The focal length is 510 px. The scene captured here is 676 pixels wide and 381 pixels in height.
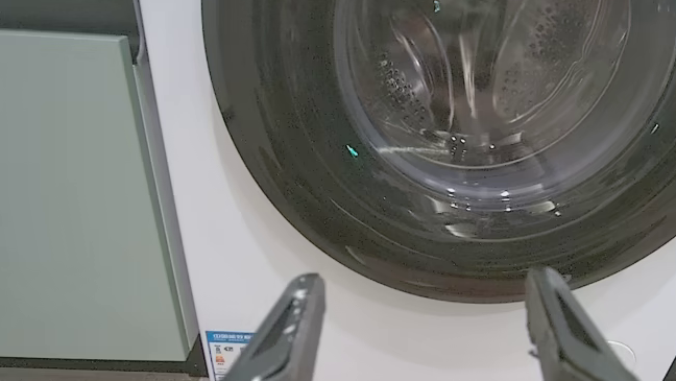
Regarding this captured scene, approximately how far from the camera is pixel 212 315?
594 millimetres

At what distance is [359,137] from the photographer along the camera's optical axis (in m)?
0.48

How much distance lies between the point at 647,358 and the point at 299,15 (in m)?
0.58

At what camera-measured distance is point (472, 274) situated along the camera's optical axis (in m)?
0.50

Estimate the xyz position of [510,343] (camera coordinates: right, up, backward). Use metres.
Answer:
(0.206, -0.185, -0.584)

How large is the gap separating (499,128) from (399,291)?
205mm

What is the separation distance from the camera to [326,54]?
44.1 centimetres

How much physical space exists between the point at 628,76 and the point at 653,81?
2.3 cm

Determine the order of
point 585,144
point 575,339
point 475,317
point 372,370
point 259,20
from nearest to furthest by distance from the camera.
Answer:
1. point 575,339
2. point 259,20
3. point 585,144
4. point 475,317
5. point 372,370

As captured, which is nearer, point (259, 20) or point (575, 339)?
point (575, 339)

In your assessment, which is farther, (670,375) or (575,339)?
(670,375)

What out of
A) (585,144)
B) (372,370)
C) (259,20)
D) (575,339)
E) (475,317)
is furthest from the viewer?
(372,370)

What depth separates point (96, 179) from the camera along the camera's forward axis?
527mm

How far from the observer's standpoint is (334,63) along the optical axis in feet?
1.47

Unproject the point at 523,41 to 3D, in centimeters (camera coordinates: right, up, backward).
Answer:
(16.6, 13.6, -44.9)

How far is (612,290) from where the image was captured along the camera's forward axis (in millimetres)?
535

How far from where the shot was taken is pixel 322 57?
441 mm

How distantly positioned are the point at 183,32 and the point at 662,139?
0.42m

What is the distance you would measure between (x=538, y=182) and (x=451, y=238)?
104 mm

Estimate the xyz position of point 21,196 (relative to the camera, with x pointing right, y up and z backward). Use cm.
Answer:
(-29.6, -0.7, -54.4)

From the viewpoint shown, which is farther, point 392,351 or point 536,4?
point 392,351

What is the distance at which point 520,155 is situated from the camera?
49.1cm

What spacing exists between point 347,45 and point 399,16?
0.05m
